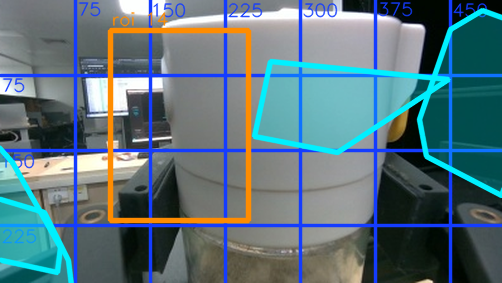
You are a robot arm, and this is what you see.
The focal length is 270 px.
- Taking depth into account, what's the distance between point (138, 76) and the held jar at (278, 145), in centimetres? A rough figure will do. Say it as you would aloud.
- three hundred sixty-three centimetres
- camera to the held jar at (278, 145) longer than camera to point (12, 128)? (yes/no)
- no
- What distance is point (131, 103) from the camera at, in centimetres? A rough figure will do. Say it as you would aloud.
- one hundred fifty-nine centimetres
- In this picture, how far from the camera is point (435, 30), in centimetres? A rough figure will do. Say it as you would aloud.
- one hundred two centimetres
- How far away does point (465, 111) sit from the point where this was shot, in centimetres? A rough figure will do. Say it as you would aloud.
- ninety-six centimetres
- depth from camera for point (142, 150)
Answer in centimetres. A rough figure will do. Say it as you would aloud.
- one hundred sixty-six centimetres
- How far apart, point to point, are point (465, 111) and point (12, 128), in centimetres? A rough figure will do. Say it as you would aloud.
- five hundred twenty-three centimetres
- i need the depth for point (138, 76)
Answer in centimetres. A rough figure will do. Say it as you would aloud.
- three hundred thirty-two centimetres
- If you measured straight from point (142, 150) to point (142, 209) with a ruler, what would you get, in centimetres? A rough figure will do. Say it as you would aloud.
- one hundred seventy-one centimetres
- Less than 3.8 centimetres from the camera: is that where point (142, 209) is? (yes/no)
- no
